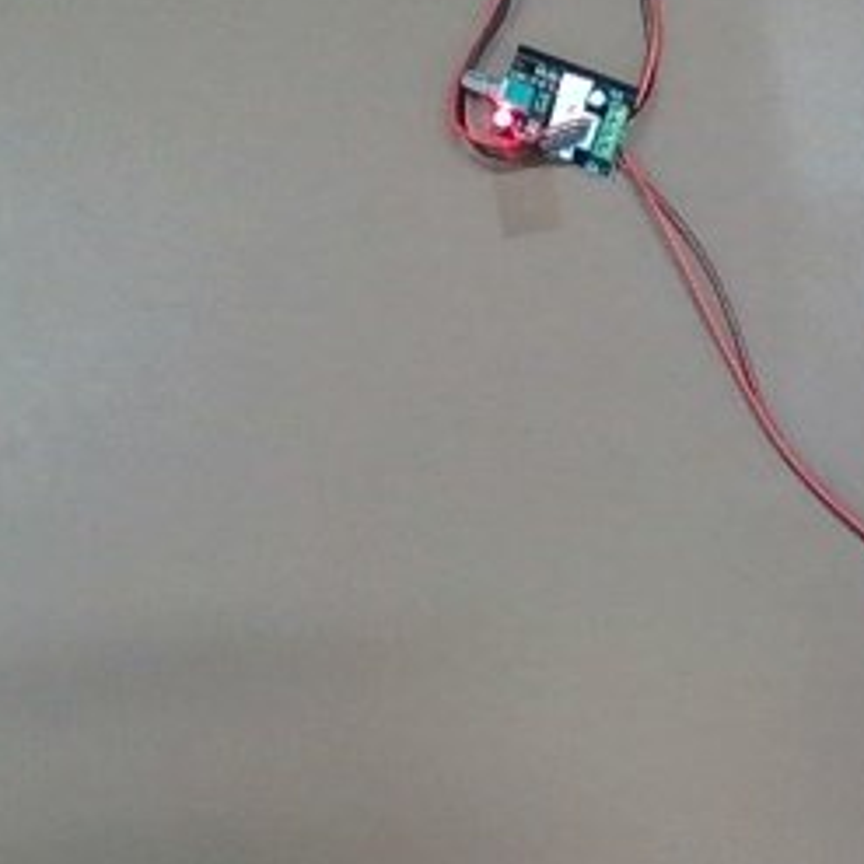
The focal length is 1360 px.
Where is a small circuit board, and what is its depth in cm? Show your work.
Pixel: (568, 110)
Opposite edges: (495, 87), (623, 133)
Size in the image = sqrt((623 - 495)**2 + (133 - 87)**2) = 136 px
Physical size ~ 5.2 cm
Depth = focal length * physical size / size in the image = 1360 * 5.2 / 136 = 52.0 cm
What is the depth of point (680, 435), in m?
0.545
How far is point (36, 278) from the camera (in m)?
0.543
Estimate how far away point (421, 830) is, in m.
0.578
